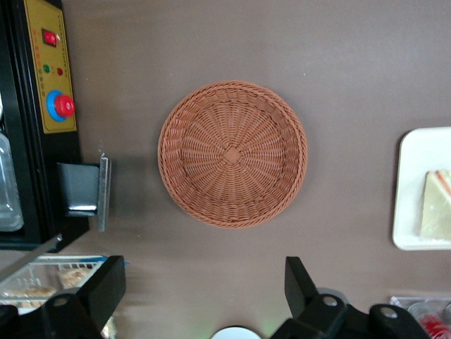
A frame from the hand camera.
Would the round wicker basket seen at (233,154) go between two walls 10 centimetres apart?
nope
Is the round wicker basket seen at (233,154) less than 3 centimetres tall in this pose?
nope
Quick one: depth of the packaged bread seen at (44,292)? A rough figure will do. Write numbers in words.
sixty-nine centimetres
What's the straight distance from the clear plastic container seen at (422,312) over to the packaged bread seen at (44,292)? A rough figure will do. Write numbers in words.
ninety-one centimetres
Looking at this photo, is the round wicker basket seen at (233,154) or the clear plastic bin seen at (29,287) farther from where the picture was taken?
the clear plastic bin
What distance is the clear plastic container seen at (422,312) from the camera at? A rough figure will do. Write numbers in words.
sixty-three centimetres
